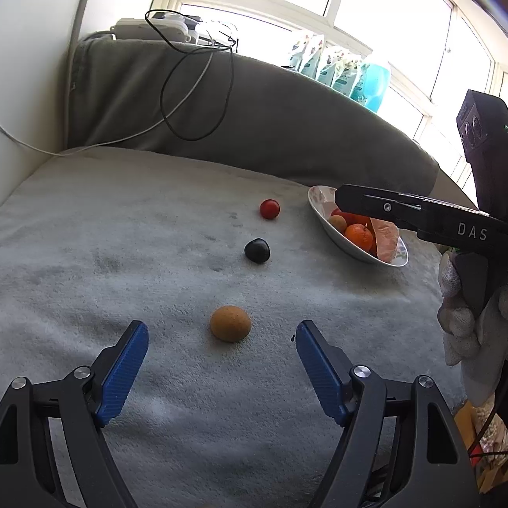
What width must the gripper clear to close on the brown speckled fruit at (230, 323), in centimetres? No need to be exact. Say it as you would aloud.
three centimetres
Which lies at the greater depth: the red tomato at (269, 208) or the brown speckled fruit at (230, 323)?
the red tomato
